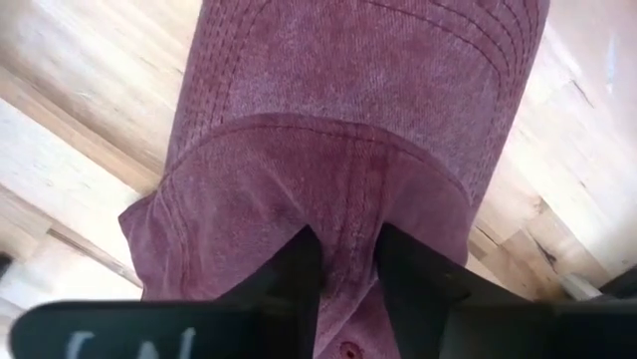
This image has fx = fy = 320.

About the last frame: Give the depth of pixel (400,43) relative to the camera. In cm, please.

10.5

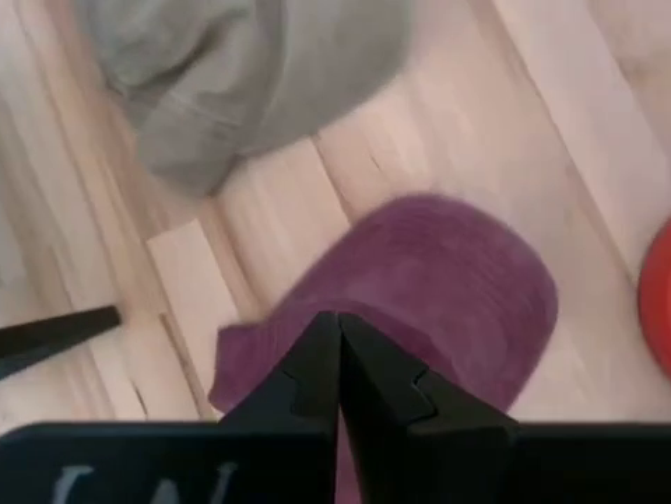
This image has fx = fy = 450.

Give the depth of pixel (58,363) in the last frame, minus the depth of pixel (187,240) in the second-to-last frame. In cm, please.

18.5

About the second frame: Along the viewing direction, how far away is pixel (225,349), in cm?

28.4

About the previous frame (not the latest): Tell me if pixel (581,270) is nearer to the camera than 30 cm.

Yes

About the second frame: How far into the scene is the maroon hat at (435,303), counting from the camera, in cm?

24.8

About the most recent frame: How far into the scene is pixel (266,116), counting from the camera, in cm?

28.0

